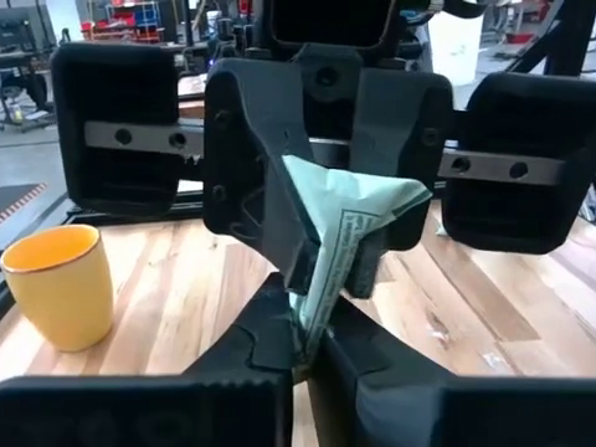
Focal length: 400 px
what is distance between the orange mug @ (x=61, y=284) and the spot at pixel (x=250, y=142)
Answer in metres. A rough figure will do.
about 0.29 metres
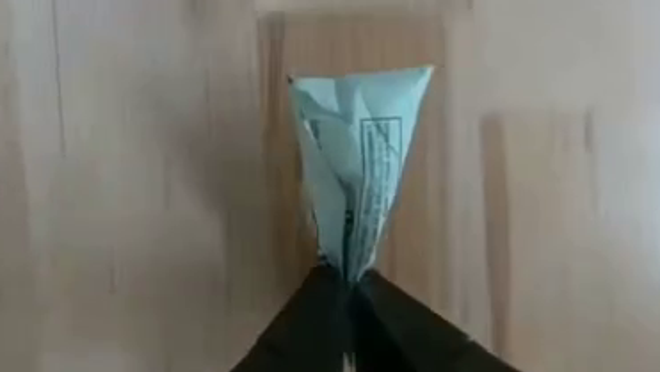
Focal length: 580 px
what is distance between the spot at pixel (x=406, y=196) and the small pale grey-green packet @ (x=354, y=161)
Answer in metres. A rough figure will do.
about 0.02 metres
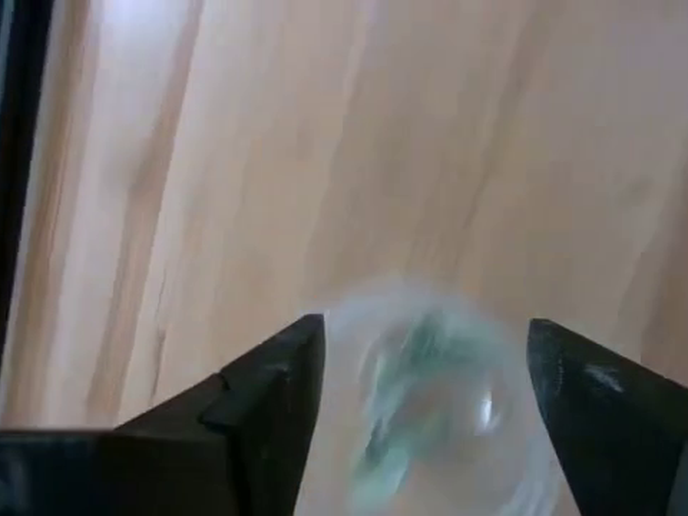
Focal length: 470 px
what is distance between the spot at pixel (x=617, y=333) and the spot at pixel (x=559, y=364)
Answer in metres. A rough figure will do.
about 0.10 metres
